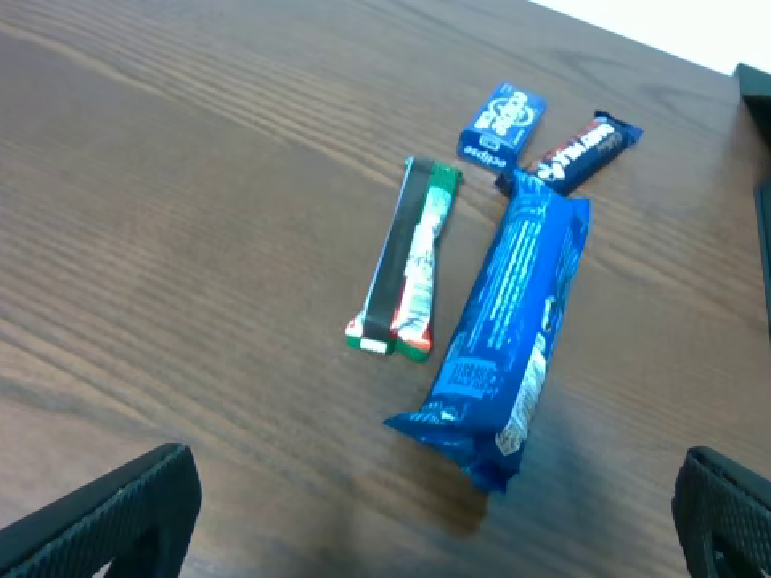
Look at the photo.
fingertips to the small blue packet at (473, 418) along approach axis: 0.080 m
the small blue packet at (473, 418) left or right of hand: right
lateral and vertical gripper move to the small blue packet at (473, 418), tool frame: right 0.015 m; down 0.054 m
